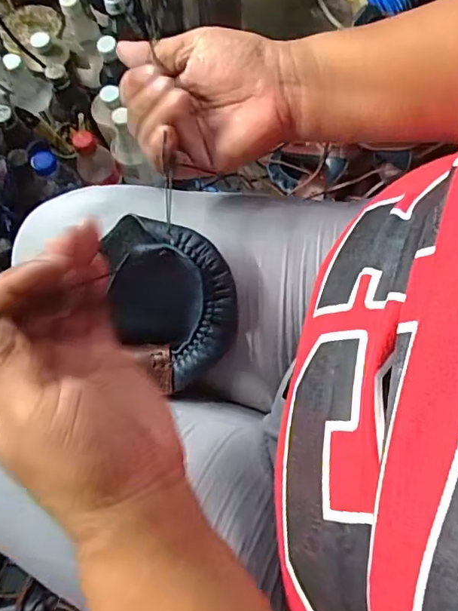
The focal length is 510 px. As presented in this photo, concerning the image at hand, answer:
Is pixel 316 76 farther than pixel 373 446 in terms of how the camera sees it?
Yes

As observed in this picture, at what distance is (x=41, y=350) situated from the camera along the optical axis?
8.93 inches

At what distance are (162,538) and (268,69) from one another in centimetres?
26.0

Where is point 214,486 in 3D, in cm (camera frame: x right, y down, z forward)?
(-0.8, 10.5, 30.2)

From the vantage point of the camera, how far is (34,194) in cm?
77.1

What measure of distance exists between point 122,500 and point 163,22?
831 millimetres

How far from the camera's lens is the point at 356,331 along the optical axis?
21.6 cm

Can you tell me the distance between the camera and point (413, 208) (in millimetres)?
235

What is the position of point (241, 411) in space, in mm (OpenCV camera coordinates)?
(9, 76, 370)

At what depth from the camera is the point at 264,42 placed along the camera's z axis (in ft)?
0.998

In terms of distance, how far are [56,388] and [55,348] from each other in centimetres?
4.0

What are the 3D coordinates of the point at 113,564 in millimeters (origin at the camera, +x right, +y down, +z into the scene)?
(-43, 96, 197)

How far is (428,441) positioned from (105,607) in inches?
5.30

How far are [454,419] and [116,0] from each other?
0.829m

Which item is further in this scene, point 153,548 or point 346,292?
point 346,292

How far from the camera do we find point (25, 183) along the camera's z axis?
0.762 metres

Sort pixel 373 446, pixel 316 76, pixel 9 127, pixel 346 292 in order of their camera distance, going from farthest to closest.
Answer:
pixel 9 127 > pixel 316 76 > pixel 346 292 > pixel 373 446

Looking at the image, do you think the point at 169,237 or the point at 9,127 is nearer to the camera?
the point at 169,237

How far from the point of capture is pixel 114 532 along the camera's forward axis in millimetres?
198

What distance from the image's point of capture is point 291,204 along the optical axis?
1.191ft

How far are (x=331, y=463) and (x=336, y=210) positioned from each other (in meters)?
0.205

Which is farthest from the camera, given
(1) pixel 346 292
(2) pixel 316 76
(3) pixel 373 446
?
(2) pixel 316 76

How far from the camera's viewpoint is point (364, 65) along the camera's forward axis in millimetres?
296
